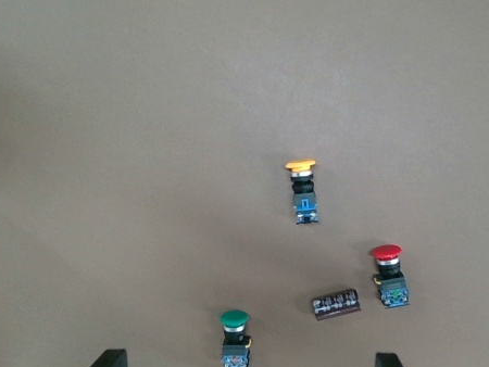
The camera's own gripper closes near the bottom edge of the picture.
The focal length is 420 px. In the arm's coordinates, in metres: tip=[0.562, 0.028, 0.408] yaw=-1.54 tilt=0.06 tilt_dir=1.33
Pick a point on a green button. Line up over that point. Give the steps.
Green button: at (235, 340)
Spot straight below the gripper: (289, 223)
Error right in the picture ≈ -0.074 m
Error up in the picture ≈ -0.156 m
Picture right, in the arm's axes = (cos(yaw), sin(yaw)) = (cos(-1.54), sin(-1.54)) = (0.031, -1.000)
Picture up, in the arm's axes = (-sin(yaw), cos(yaw)) = (1.000, 0.031)
Move = error right × picture right + error up × picture up = -0.074 × (0.031, -1.000) + (-0.156) × (1.000, 0.031) = (-0.158, 0.069) m
Target = tip + move = (0.562, 0.028) + (-0.158, 0.069) = (0.404, 0.097) m
Length of the move = √((-0.158)² + 0.069²) = 0.172 m
Lined up already (within 0.02 m)? 0.172 ≥ 0.02, so no
